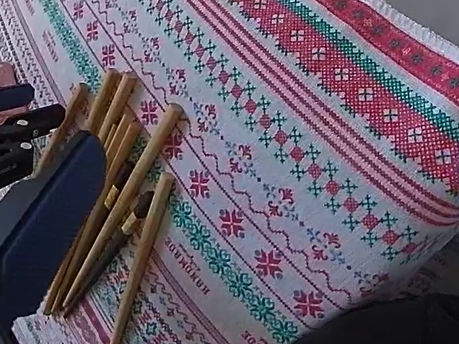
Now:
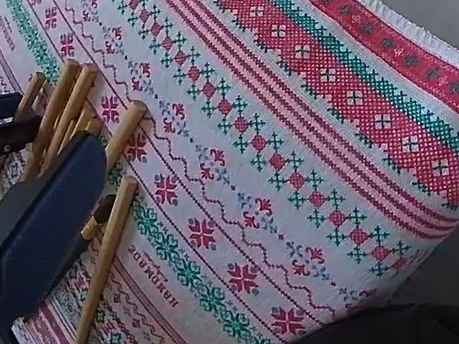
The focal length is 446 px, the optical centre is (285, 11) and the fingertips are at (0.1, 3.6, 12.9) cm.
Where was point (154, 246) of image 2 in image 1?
[188, 237]
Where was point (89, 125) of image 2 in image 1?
[130, 128]
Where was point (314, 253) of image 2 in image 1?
[331, 238]
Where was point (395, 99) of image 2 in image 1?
[402, 94]
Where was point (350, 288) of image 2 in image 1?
[364, 272]
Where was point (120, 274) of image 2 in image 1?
[157, 265]
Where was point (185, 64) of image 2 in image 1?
[216, 69]
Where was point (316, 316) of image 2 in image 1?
[333, 298]
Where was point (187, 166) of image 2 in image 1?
[218, 161]
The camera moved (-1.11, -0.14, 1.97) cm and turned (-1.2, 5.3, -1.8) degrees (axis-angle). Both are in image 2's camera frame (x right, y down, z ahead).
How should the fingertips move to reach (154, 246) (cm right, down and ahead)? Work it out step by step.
In image 1: (188, 237)
Lens distortion: too large to triangulate
Estimated depth: about 20.0 cm
Right of the camera: about -6.8 cm
Down from the camera: about 12.2 cm
Offset = (right, down, depth) - fingertips = (-6.8, 12.2, 20.0) - (0.1, 3.6, 12.9) = (-6.9, 8.6, 7.1) cm
Would closing now pinch that exact spot? no
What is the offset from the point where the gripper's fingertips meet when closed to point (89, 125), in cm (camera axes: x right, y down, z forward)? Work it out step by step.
In image 1: (130, 128)
Lens distortion: too large to triangulate
Estimated depth: about 22.8 cm
Right of the camera: about -11.0 cm
Down from the camera: about 6.4 cm
Offset = (right, down, depth) - fingertips = (-11.0, 6.4, 22.8) - (0.1, 3.6, 12.9) = (-11.1, 2.8, 9.9) cm
Would closing now pinch that exact spot? no
